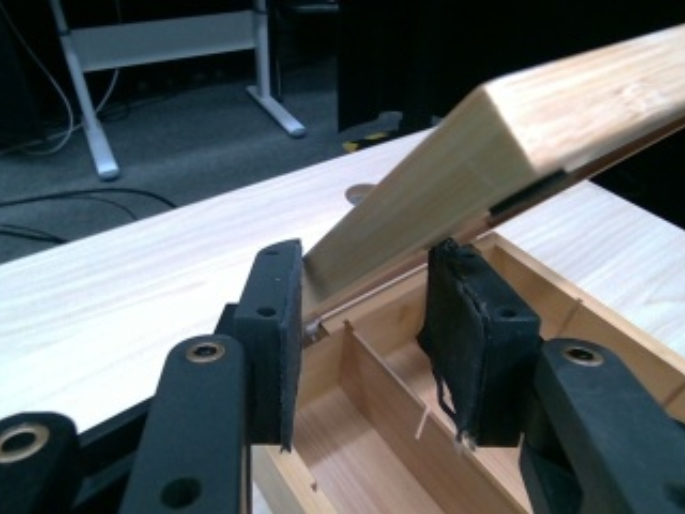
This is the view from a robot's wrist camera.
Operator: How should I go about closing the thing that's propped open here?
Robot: Lower the lid gently, keeping fingers clear
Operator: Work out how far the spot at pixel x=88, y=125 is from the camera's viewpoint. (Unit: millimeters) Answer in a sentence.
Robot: I'd estimate 1749 mm.
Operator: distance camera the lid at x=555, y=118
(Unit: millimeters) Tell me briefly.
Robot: Around 62 mm.
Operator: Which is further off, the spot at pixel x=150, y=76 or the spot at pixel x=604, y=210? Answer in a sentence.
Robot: My answer is the spot at pixel x=150, y=76.
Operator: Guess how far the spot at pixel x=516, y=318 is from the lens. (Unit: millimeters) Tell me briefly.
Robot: About 76 mm.
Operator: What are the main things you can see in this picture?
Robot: Open wooden box, black gripper fingers, table, metal stand legs, cables
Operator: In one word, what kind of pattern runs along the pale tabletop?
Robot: Woodgrain
